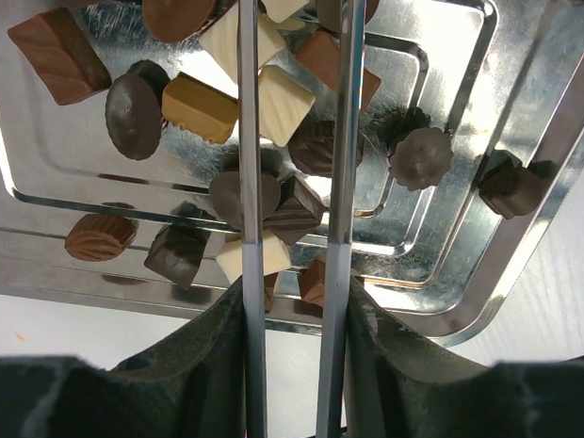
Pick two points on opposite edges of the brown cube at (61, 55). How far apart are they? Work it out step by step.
Real size ≈ 2.5 cm
Edges: (36, 72), (87, 39)
Size in the image = √((87 − 36)² + (72 − 39)²) = 61 px
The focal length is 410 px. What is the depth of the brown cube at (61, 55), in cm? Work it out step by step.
Depth = focal length × real size / size in the image = 410 × 2.5 / 61 = 16.8 cm
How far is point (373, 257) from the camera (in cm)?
23.7
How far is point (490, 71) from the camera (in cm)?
17.9
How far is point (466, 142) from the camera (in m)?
0.198
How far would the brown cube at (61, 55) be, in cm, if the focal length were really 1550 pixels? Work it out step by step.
Depth = focal length × real size / size in the image = 1550 × 2.5 / 61 = 63.5 cm
